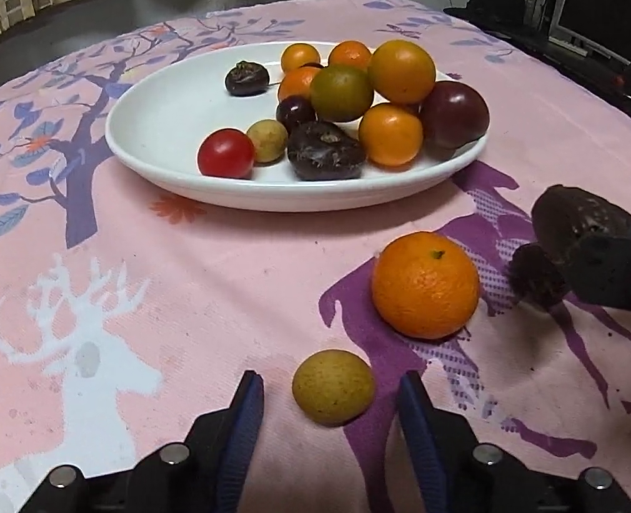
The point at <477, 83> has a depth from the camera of 34.1cm.
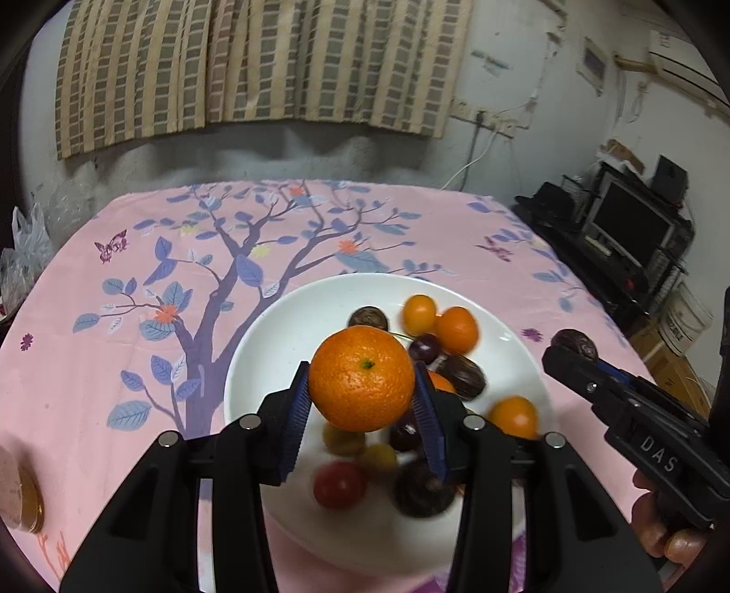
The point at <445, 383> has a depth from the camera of 18.2cm.
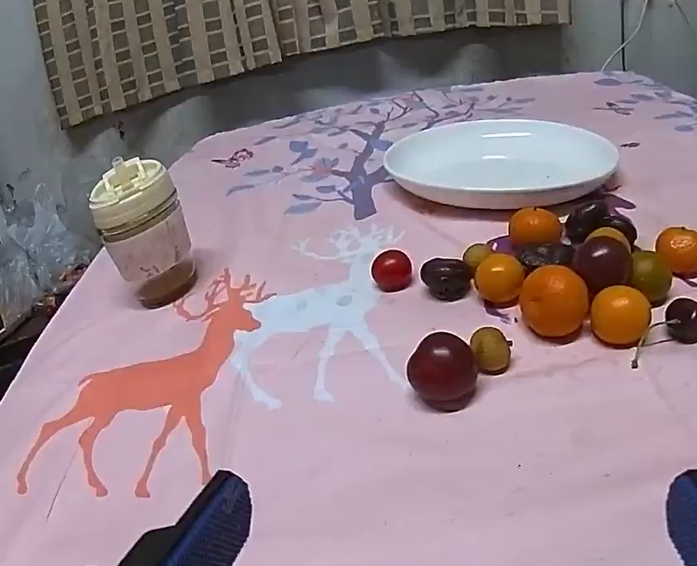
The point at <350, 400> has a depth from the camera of 30.2cm.
